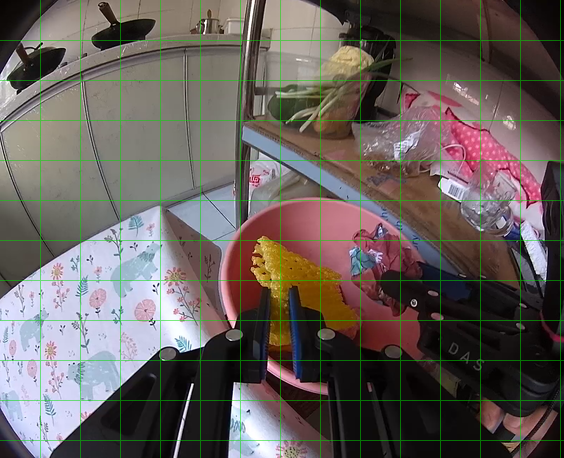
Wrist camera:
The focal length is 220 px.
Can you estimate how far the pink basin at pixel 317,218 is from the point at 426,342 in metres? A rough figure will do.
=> 0.22 meters.
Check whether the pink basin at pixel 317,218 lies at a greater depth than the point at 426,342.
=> Yes.
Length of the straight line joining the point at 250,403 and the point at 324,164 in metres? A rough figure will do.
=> 0.31 meters.
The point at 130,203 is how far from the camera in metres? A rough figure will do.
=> 0.78 meters.
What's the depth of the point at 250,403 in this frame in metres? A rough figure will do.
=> 0.11 meters.
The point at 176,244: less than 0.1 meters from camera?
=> No.
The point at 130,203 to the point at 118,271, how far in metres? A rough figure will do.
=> 0.80 meters.
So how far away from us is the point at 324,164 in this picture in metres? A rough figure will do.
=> 0.31 meters.
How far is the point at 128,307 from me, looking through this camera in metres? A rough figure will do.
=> 0.15 meters.
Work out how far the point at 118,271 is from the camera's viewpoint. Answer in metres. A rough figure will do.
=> 0.17 meters.
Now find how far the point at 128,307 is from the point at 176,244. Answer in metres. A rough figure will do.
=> 0.08 meters.
